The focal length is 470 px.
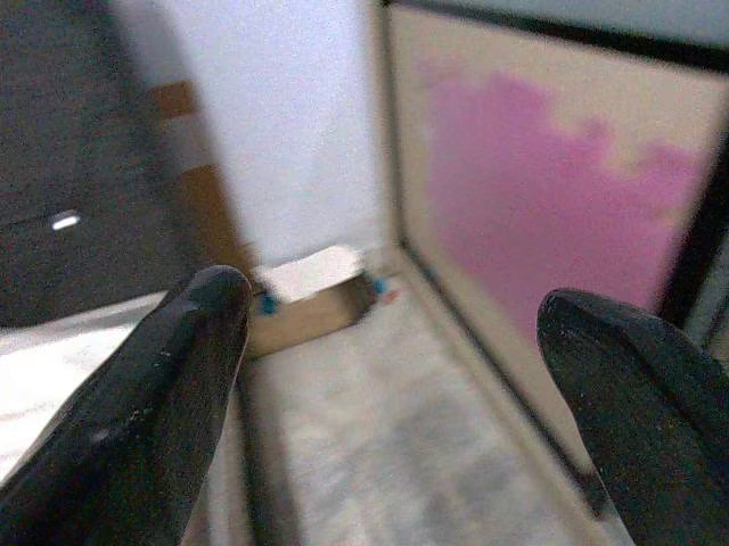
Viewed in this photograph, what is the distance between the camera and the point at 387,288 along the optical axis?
49.98 inches

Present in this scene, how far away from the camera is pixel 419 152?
3.066ft

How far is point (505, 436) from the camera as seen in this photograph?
2.844 feet

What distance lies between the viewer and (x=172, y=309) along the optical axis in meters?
0.077

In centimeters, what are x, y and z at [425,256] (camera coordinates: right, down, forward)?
(13.6, -4.0, 107.3)

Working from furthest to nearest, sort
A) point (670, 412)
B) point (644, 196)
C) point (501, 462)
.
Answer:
point (501, 462), point (644, 196), point (670, 412)

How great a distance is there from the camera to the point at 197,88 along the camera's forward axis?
3.093 feet

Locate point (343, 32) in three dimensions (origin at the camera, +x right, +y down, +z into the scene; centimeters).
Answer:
(-4.8, -50.8, 97.0)

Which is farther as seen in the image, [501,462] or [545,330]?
[501,462]

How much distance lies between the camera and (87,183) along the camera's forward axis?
655 mm

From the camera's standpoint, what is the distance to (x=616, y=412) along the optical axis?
0.075 meters

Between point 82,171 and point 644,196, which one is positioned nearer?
point 644,196

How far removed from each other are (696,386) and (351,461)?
0.943 meters

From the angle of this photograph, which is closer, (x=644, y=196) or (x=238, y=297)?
(x=238, y=297)

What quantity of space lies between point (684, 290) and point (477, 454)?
1.929ft

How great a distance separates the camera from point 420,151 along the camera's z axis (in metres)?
0.927

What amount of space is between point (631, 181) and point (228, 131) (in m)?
0.822

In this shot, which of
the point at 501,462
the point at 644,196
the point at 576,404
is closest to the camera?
the point at 576,404

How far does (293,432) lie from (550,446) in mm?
523

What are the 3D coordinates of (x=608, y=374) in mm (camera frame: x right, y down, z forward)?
(40, 17, 76)

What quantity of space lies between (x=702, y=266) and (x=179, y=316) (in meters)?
0.447

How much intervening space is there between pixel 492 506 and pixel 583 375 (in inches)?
33.74

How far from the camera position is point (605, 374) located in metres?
0.078
